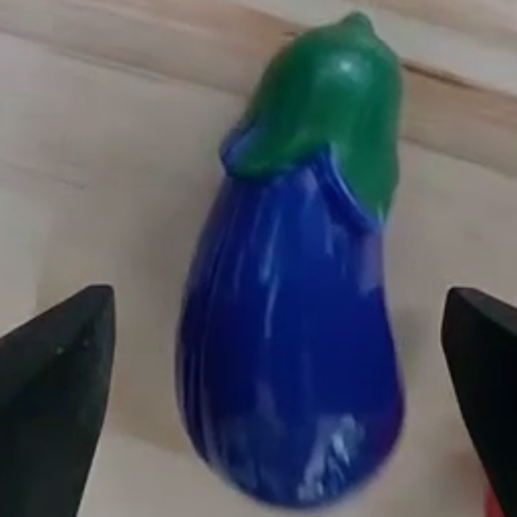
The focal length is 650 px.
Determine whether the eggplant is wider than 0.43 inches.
yes

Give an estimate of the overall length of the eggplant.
2.6 inches

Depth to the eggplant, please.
3.5 inches

